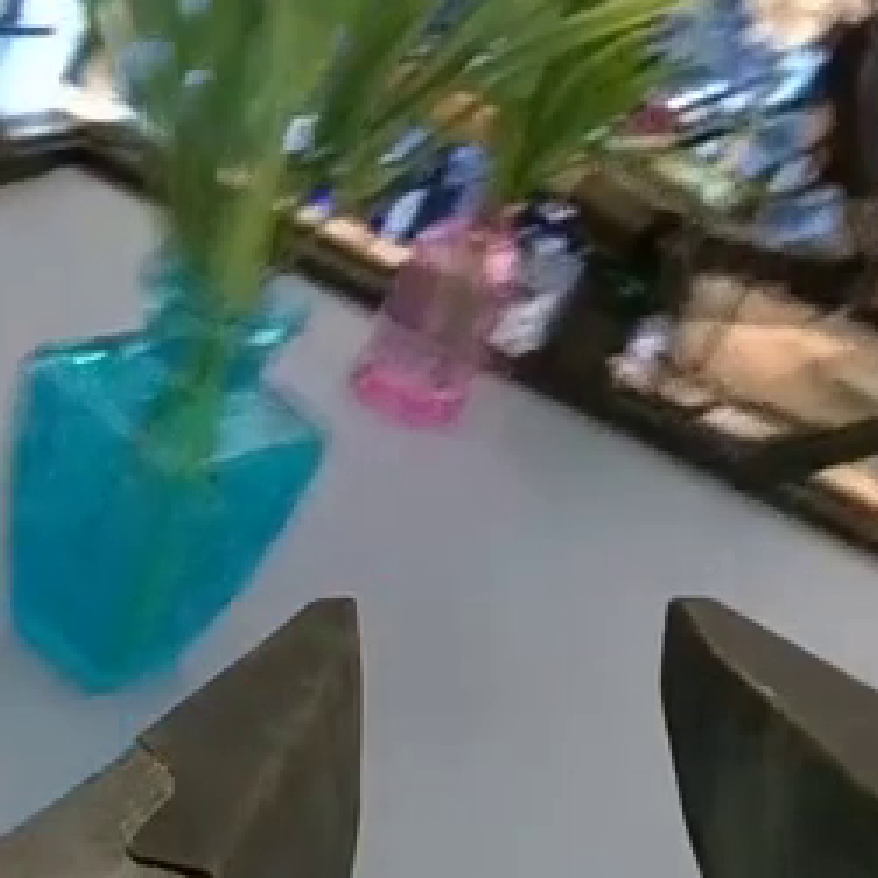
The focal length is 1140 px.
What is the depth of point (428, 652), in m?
0.437
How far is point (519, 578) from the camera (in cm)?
51.9
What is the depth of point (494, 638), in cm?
46.7
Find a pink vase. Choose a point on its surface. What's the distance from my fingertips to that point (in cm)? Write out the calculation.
Where the fingertips would meet: pixel (514, 657), depth ≈ 11.0 cm
Pink vase: pixel (418, 365), depth ≈ 58.5 cm
Ahead = object depth - fingertip depth = 58.5 - 11.0 = 47.5 cm
Right of the fingertips ≈ -0.6 cm
Down from the fingertips ≈ -6.7 cm
Total distance = sqrt(ahead^2 + right^2 + down^2) = sqrt(47.5^2 + (-0.6)^2 + (-6.7)^2) = 48.0 cm
